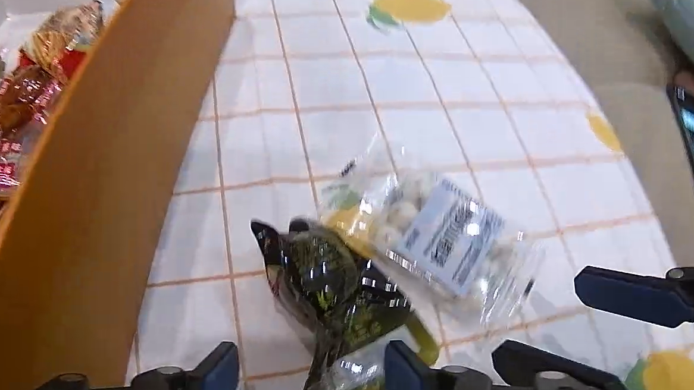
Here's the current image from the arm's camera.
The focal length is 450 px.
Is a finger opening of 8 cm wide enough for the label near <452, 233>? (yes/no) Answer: Yes
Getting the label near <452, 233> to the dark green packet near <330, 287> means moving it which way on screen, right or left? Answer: Left
